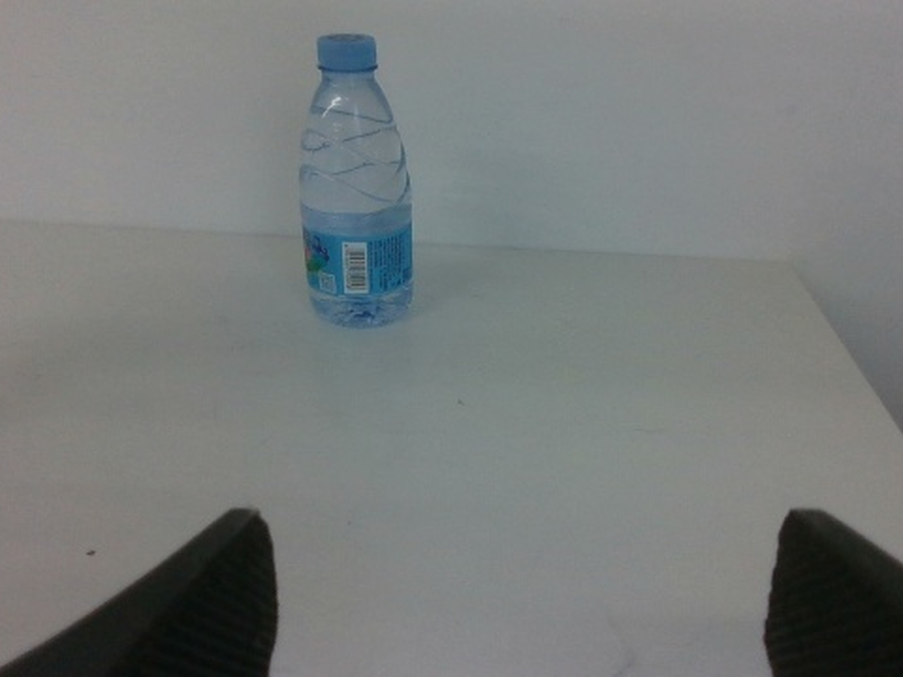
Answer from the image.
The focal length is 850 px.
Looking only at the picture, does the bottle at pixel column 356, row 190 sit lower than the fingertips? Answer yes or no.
No.
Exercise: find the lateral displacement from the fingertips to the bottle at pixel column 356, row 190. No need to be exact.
It's 8 centimetres to the left.
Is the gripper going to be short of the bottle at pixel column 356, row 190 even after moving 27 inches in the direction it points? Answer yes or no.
no
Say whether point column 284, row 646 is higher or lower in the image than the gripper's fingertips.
In the image, point column 284, row 646 appears lower than the gripper's fingertips.
